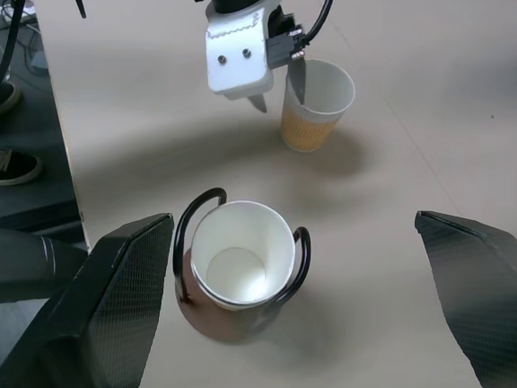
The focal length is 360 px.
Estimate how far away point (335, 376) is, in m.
0.326
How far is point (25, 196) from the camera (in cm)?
109.6
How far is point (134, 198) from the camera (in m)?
0.374
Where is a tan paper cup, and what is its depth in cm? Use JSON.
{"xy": [307, 124], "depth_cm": 37.2}
